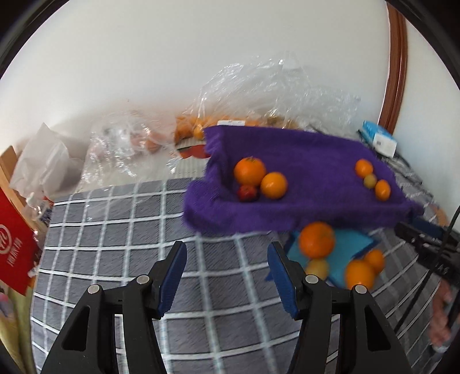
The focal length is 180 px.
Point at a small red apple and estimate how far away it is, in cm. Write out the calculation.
Pixel: (248, 194)
Opposite edges: (237, 193), (258, 193)
Size in the image = 258 - 237 = 21 px
True size ≈ 2.6 cm
Depth = focal length * true size / size in the image = 180 * 2.6 / 21 = 22.3 cm
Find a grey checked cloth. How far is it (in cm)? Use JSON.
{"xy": [227, 322], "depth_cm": 12.5}
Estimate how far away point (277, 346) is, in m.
0.107
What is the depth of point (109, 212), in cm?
20.4
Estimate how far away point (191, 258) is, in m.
0.166
